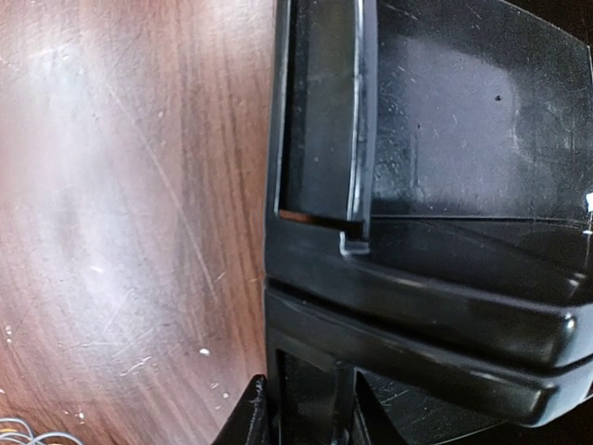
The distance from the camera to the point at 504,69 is 9.7 centimetres.
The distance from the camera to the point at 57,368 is 9.3 centimetres.
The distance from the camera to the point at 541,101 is 10.2 centimetres.
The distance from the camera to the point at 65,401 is 9.5 centimetres.
